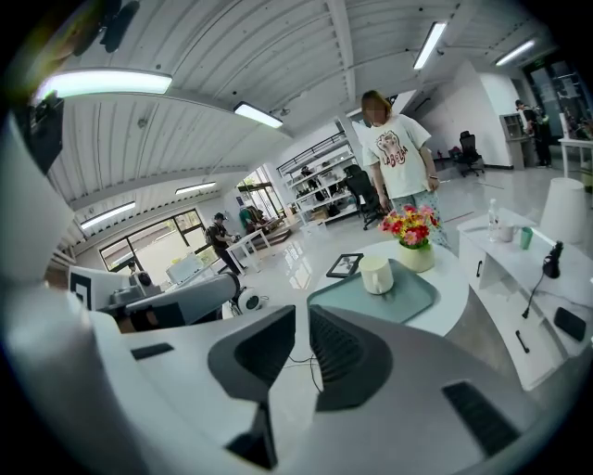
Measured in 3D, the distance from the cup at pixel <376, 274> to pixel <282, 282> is 73.6 inches.
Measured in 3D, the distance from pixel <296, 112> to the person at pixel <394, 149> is 115.1 inches.
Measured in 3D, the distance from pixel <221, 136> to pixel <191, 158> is 31.9 inches.
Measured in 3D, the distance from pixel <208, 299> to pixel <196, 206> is 209.5 inches.
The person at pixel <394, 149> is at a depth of 31.0 inches.
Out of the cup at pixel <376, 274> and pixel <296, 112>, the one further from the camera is pixel <296, 112>.
